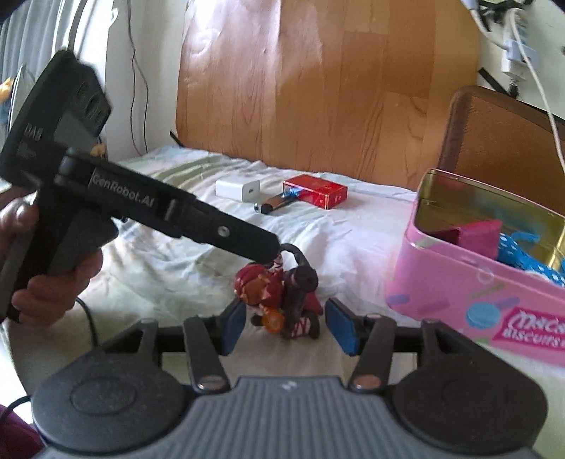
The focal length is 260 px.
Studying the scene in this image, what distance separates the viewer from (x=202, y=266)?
22.8 cm

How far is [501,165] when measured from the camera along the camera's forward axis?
0.357 metres

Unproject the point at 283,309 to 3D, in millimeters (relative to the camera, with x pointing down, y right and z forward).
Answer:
(42, -3, 164)

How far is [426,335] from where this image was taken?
3.00 inches

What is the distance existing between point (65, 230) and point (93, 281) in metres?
0.124

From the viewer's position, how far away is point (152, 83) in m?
0.685

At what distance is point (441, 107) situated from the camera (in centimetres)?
38.6

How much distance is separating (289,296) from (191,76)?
73.1 centimetres

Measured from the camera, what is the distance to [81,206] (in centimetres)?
10.2

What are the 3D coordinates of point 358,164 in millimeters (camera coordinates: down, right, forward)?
(-166, 146, 524)

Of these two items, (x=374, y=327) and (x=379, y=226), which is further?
(x=379, y=226)

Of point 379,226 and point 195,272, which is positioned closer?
point 195,272

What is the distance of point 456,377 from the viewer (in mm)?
50

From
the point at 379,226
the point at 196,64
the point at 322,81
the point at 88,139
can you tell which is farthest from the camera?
the point at 196,64

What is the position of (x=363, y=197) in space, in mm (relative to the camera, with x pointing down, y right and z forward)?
(-80, 128, 437)

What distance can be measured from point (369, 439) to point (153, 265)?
0.235m

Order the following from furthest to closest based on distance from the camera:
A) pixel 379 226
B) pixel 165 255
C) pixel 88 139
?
pixel 379 226, pixel 165 255, pixel 88 139

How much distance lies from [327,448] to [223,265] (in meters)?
0.208

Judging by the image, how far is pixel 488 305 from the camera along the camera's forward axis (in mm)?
146

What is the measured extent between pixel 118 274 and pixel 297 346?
177 mm

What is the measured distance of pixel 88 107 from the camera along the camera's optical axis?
0.401 feet

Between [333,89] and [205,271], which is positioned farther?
[333,89]
